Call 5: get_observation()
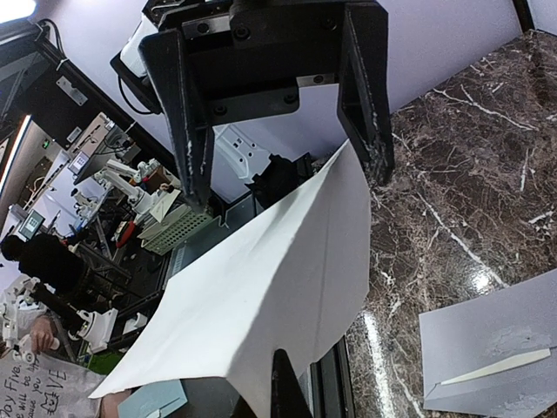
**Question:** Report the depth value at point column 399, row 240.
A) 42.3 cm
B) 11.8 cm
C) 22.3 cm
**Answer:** A)

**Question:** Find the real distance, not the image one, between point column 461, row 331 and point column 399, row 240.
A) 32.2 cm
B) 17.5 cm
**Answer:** B)

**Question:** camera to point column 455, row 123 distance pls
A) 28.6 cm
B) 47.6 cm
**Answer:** B)

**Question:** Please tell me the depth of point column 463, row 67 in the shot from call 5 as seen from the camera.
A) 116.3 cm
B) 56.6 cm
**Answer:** B)

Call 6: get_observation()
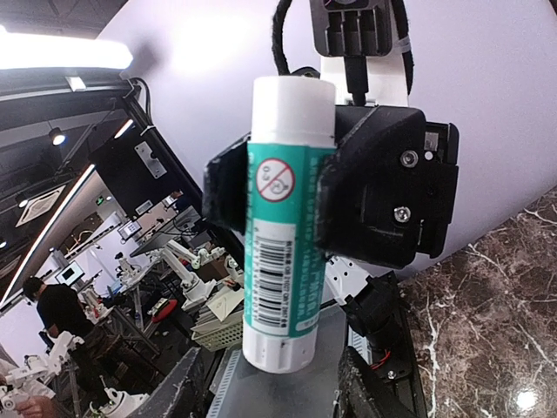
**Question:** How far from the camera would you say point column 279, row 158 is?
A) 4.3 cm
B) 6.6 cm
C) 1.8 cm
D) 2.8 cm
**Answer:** B)

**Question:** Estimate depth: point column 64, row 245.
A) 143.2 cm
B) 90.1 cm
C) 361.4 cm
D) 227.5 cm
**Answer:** C)

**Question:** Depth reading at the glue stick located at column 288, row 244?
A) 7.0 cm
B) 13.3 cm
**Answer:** A)

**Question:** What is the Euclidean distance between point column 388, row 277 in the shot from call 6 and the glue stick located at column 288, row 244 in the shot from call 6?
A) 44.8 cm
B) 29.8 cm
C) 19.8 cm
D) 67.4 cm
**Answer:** D)

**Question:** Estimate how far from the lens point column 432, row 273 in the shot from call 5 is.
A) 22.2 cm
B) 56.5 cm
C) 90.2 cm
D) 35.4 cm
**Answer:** D)

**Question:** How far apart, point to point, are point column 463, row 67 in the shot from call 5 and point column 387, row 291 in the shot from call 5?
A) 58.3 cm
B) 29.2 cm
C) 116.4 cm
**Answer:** A)

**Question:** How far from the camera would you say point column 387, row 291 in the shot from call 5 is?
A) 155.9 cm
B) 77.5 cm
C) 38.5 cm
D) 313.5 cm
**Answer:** C)

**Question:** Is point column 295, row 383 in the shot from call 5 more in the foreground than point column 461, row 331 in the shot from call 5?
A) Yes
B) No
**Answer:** A)

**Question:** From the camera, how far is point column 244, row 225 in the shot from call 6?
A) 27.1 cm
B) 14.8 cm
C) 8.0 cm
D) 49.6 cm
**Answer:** C)

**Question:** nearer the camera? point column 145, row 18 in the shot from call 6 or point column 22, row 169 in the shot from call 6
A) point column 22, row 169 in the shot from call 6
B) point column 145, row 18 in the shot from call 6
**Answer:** B)

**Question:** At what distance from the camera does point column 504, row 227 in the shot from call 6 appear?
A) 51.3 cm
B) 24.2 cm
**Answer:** A)

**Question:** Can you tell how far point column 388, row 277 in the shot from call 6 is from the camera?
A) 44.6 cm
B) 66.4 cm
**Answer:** B)

